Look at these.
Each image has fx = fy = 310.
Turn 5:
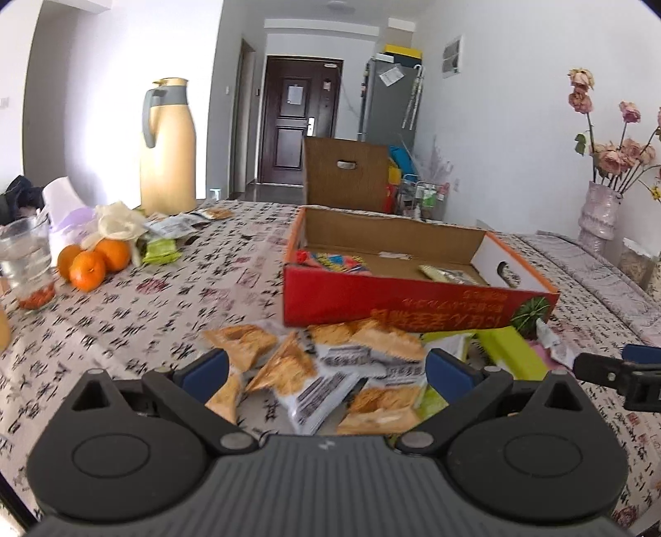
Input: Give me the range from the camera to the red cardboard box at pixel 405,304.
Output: 0.300m
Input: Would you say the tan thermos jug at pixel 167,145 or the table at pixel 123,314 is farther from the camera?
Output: the tan thermos jug
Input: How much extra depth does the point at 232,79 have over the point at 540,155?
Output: 1.710m
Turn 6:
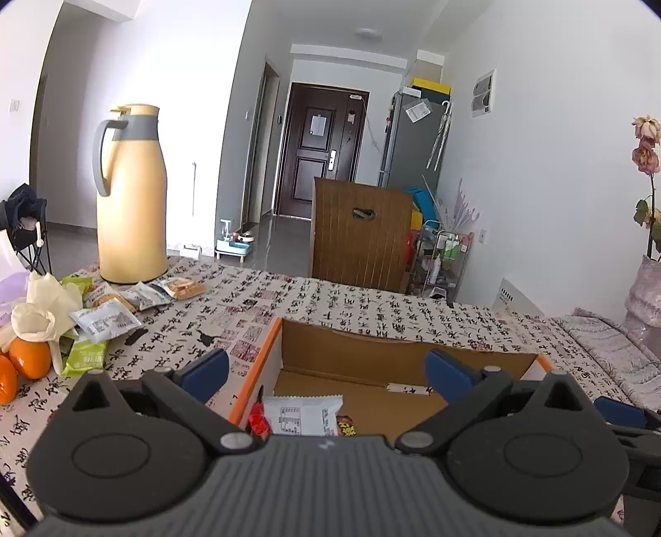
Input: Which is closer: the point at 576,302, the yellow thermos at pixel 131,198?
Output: the yellow thermos at pixel 131,198
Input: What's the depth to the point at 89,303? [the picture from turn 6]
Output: 0.340m
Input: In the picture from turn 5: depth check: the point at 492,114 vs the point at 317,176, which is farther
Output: the point at 492,114
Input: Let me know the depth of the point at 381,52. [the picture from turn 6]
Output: 3.458m
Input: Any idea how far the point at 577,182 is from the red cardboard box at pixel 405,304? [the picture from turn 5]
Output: 1.087m
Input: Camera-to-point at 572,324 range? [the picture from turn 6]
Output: 0.572m
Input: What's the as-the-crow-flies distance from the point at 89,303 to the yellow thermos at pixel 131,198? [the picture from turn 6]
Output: 0.188m
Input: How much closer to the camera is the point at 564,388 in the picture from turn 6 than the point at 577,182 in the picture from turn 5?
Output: 0.770m
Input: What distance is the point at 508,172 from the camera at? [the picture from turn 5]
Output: 1.330m
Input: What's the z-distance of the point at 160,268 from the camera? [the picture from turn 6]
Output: 0.514m
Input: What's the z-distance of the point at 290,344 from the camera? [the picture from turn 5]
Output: 0.232m
